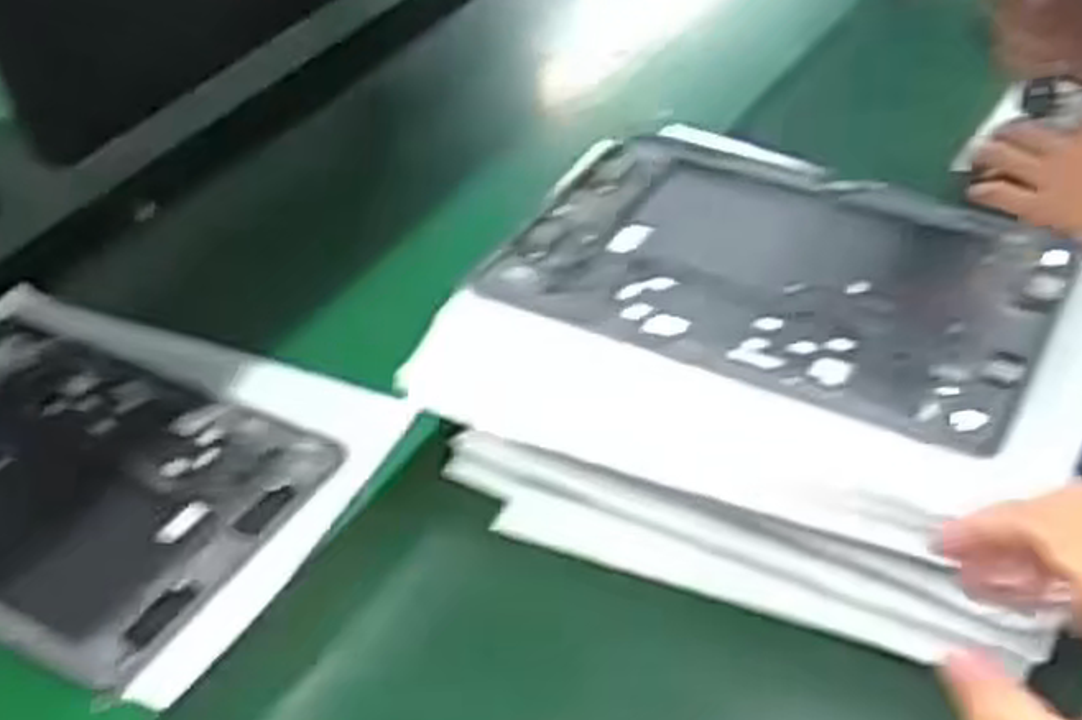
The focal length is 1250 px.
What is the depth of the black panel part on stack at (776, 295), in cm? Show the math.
Edge pixels: (546, 206), (1032, 369)
True size ~ 24.6 cm
Size in pixels = sqrt((1032 - 546)**2 + (369 - 206)**2) = 513 px
Distance = focal length * true size / size in pixels = 1250 * 24.6 / 513 = 59.9 cm
